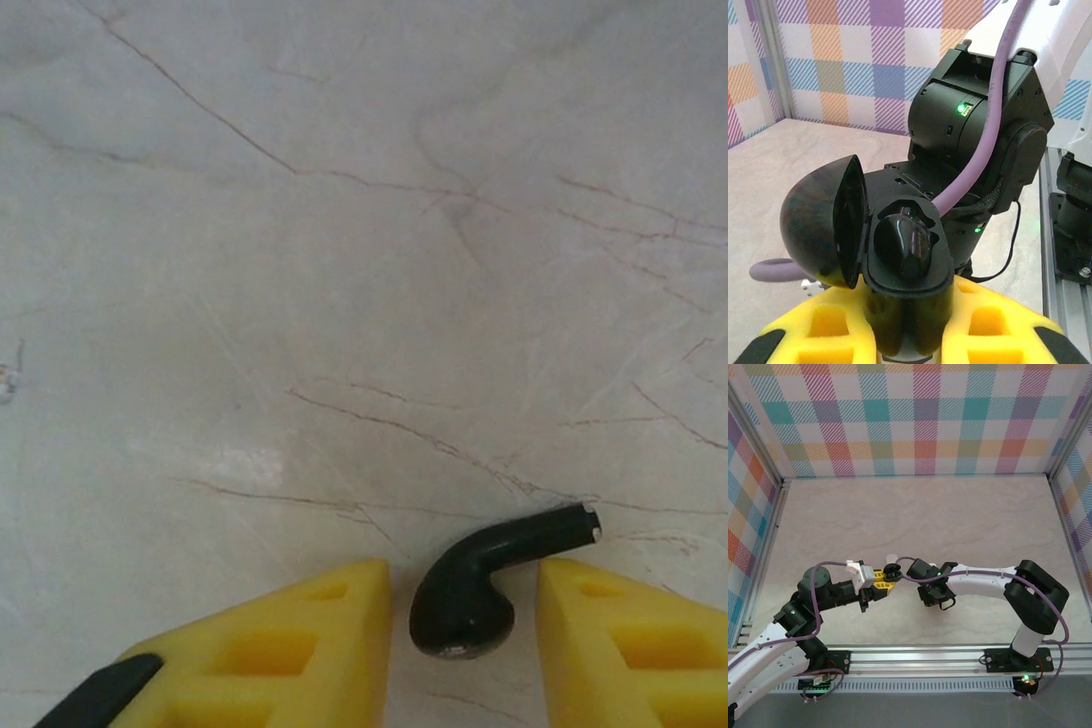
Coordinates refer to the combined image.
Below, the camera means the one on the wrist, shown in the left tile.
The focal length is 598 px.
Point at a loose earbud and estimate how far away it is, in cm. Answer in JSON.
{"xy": [463, 610], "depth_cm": 8.8}
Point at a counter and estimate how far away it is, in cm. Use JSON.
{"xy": [429, 227], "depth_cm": 8.3}
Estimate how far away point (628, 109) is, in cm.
7.9
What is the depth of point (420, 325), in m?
0.086
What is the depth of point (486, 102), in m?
0.079
